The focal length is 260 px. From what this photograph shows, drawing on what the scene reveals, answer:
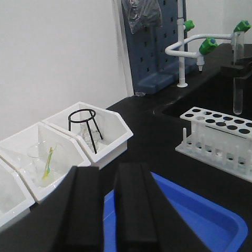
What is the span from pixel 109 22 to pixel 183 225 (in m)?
0.96

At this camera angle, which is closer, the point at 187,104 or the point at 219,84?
the point at 187,104

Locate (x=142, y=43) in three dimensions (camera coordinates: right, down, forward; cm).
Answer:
(6.9, -34.4, 106.1)

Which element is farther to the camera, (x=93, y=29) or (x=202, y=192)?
(x=93, y=29)

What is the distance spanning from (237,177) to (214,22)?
45.09 inches

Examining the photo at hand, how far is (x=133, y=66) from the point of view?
41.69 inches

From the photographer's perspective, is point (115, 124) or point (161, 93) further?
point (161, 93)

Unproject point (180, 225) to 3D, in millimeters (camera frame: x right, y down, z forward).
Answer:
(16, 30, 81)

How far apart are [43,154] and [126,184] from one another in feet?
2.24

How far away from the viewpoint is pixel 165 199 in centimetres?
9.3

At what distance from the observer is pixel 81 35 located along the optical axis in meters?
0.87

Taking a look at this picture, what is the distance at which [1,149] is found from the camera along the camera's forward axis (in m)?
0.70

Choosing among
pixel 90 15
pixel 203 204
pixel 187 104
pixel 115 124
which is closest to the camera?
pixel 203 204

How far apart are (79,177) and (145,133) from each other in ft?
2.44

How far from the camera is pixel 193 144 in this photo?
703 millimetres

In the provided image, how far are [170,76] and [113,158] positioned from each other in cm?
53.9

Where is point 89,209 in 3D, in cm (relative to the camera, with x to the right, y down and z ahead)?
(-1.2, 2.7, 8.6)

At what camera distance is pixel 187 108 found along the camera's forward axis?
1.08m

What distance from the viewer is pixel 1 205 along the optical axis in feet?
2.01

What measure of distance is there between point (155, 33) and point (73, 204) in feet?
3.65

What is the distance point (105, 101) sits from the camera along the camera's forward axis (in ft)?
3.39

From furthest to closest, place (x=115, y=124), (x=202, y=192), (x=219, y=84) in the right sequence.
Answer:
1. (x=219, y=84)
2. (x=115, y=124)
3. (x=202, y=192)

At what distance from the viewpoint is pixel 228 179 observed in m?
0.63
